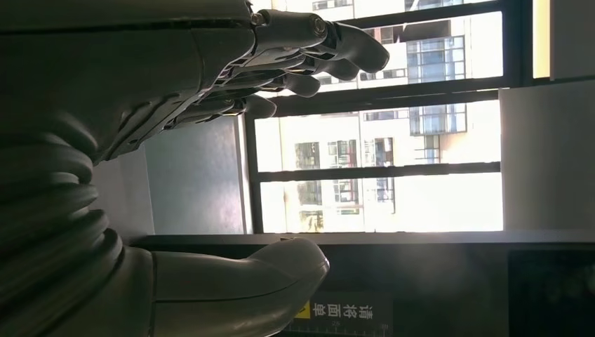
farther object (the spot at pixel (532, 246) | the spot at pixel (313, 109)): The spot at pixel (313, 109)
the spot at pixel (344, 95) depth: 2.08 m
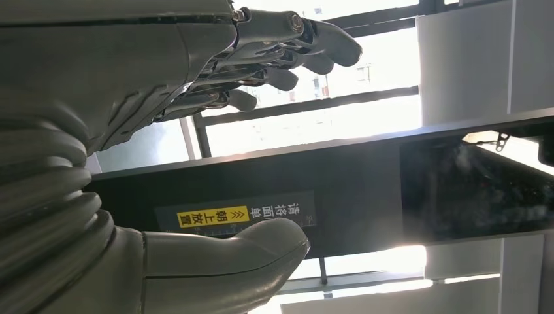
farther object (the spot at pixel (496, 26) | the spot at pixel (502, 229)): The spot at pixel (496, 26)
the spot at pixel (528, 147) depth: 0.30 m
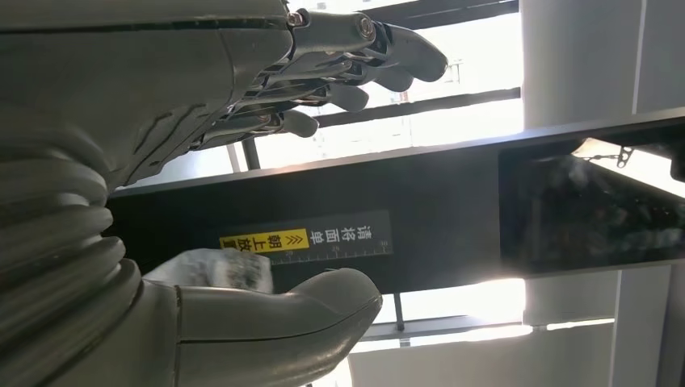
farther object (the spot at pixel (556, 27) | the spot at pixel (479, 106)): The spot at pixel (479, 106)
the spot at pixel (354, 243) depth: 0.34 m
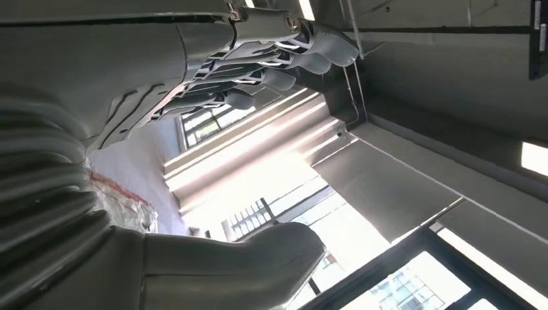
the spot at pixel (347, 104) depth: 3.17 m
